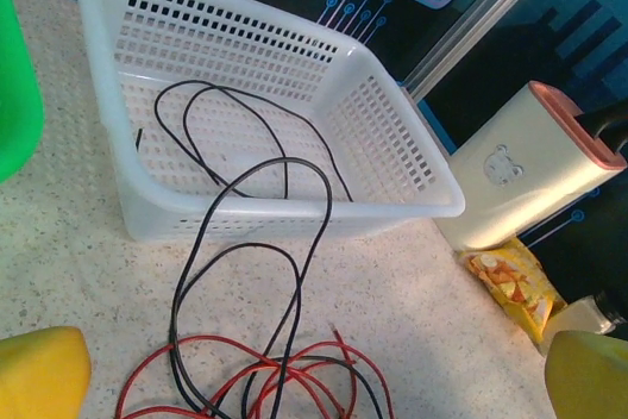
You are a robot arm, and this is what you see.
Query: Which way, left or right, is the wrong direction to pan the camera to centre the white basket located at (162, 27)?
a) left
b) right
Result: b
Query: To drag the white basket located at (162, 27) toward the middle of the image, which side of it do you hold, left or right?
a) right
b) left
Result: a
